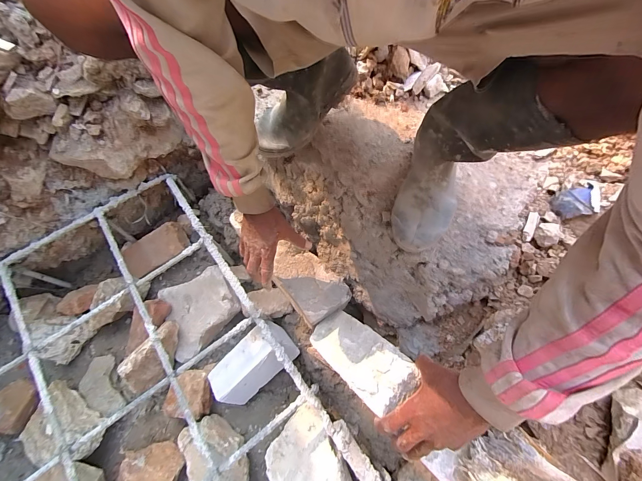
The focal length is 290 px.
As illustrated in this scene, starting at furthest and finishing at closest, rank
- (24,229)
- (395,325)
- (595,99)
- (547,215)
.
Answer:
1. (24,229)
2. (395,325)
3. (547,215)
4. (595,99)

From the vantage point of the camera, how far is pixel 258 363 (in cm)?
69.2

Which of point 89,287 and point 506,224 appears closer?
point 506,224

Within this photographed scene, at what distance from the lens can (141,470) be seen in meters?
0.66

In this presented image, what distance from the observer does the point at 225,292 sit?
31.36 inches

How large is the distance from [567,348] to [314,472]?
0.58 meters

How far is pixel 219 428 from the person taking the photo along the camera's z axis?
27.18 inches

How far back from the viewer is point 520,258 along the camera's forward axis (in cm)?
52.1

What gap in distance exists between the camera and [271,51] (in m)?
0.39

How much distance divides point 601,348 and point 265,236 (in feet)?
1.47

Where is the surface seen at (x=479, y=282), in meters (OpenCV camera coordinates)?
(0.287, 0.077, 0.532)

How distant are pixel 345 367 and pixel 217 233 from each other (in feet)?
1.95

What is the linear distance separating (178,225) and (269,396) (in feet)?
1.85

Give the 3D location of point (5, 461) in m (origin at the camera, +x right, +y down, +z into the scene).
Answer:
(-0.771, 0.541, 0.717)

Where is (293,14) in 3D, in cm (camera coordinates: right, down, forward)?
(-2.1, -17.5, 22.6)

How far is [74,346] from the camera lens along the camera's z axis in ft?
2.66

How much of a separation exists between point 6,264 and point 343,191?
84.5 cm

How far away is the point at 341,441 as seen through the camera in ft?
1.85

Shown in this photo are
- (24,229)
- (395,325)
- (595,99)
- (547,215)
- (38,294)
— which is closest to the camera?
(595,99)

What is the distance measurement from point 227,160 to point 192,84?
10.7 centimetres

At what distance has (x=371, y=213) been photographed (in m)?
0.59

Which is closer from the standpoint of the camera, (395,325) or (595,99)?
(595,99)

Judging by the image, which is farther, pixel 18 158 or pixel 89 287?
pixel 89 287
